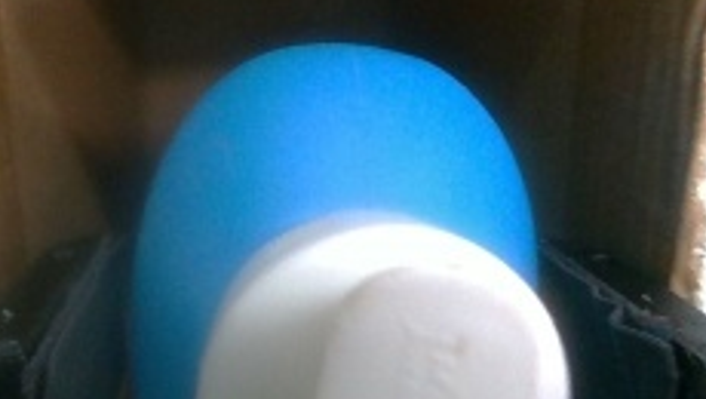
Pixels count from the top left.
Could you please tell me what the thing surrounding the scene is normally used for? It is normally used for storing or carrying things.
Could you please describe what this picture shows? It shows a slightly blurry close-up of a rounded blue bottle with a white cap, inside what looks like a cardboard box.
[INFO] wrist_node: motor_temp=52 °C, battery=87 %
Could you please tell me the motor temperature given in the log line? The motor temperature in the log line is 52 °C.
Distance from camera: which is greater, the surface at x=29, y=244 or the white cap at x=388, y=397? the surface at x=29, y=244
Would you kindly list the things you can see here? Blue bottle, white cap, cardboard box
